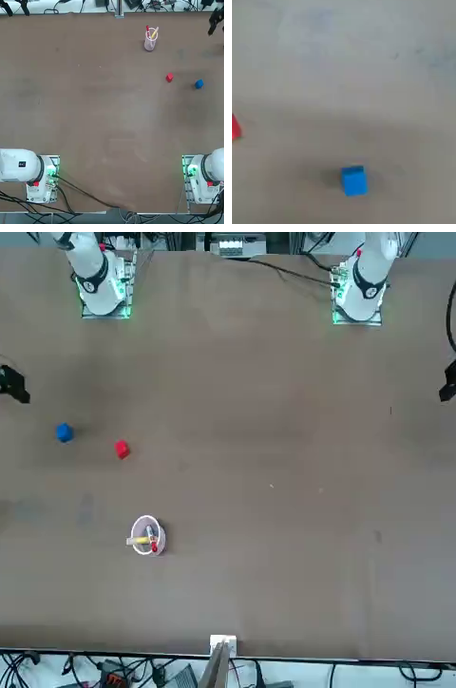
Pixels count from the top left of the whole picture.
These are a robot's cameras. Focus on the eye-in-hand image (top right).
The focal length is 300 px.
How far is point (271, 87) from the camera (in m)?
0.46
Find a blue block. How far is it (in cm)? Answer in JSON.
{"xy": [353, 180], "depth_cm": 46.4}
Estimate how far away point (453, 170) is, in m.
0.49
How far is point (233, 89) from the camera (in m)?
0.46
